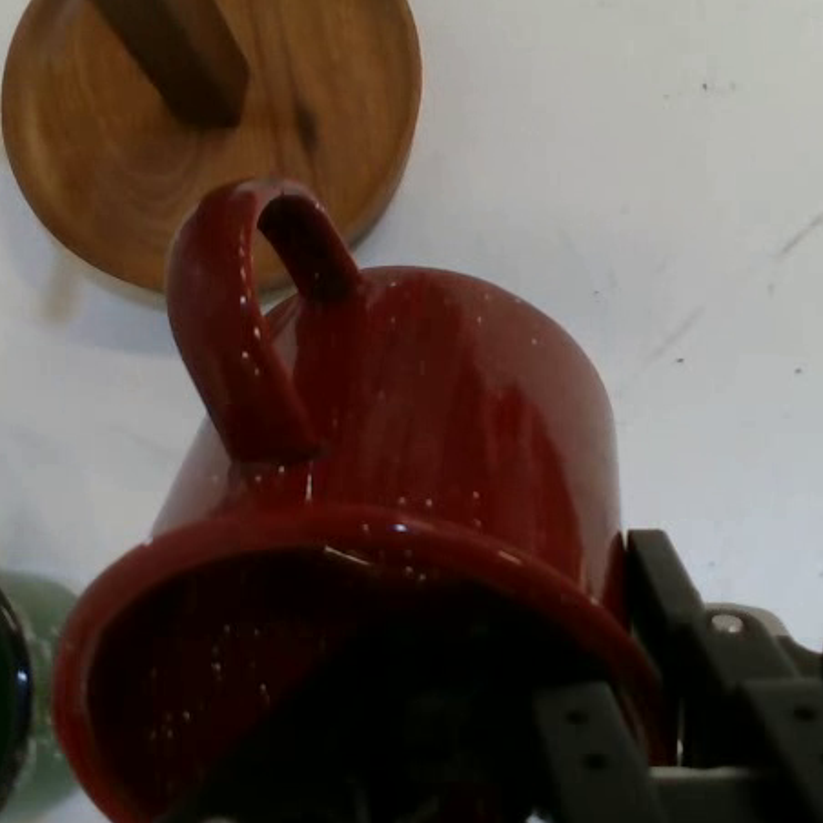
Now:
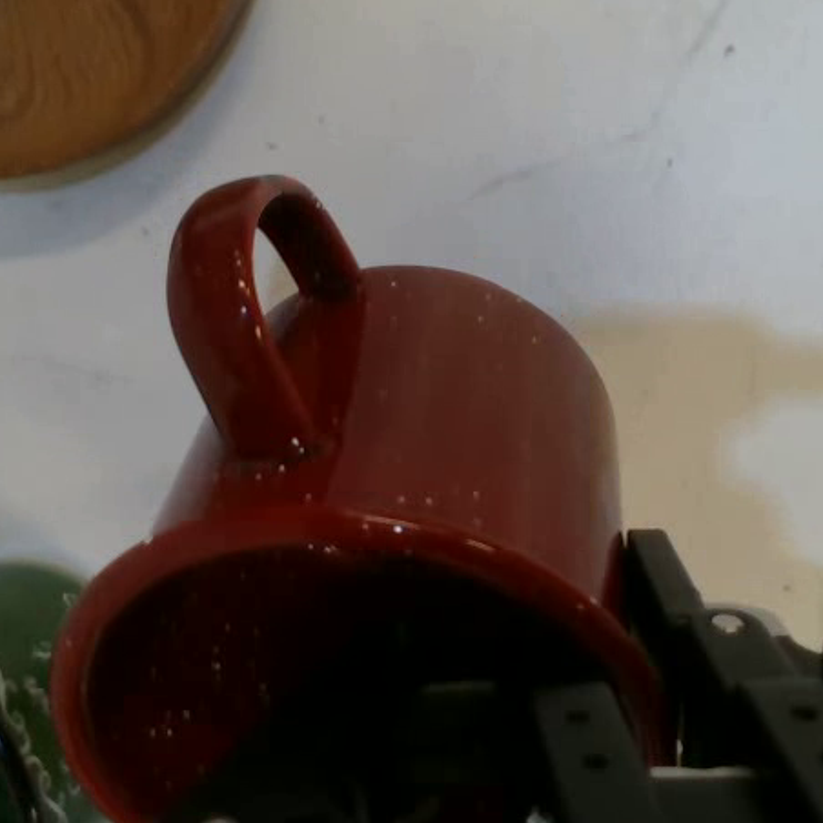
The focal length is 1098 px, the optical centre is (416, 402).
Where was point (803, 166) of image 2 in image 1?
[721, 443]
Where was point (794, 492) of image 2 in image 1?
hidden
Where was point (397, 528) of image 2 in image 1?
moved
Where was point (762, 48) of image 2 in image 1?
[708, 357]
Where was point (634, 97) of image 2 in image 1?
[614, 364]
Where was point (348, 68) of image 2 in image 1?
hidden
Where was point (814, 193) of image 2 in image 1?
[725, 464]
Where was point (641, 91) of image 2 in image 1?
[620, 362]
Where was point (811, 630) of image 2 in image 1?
hidden
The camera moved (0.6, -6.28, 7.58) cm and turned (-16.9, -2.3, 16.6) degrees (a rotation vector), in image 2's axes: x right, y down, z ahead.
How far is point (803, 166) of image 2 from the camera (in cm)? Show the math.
Match in image 1: (721, 443)
Lens distortion: small
With the camera's turn undone = (721, 443) rotated by (16.9, 2.3, -16.6) degrees = (734, 13)
Disparity in y = 13 - 166 = -153 px
Pixels from centre = 13 - 402 = -389 px
Depth = (focal length * move down - pixels from centre * move ahead) / disparity = (1098 * (-6.28) - (-389) * 7.58) / (-153) = (-6895.44 - (-2948.62)) / (-153) = -3946.82 / (-153) = 25.8 cm
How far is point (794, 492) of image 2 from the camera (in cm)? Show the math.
Match in image 1: hidden, so can't triangulate
Depth: about 26.5 cm
